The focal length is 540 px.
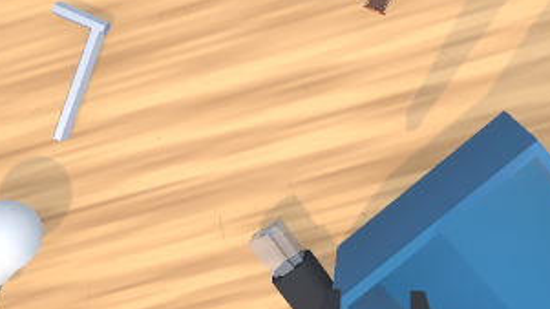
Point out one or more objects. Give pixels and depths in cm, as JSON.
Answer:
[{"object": "hex key", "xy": [83, 66], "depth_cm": 18.3}, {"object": "plug", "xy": [293, 269], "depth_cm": 18.5}, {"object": "tray", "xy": [527, 293], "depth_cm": 18.4}]

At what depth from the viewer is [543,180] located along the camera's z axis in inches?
6.72

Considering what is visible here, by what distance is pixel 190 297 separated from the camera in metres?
0.21

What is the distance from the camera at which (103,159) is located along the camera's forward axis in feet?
0.65

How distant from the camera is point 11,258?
19.0 centimetres

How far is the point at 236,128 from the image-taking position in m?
0.19

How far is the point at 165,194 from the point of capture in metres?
0.20
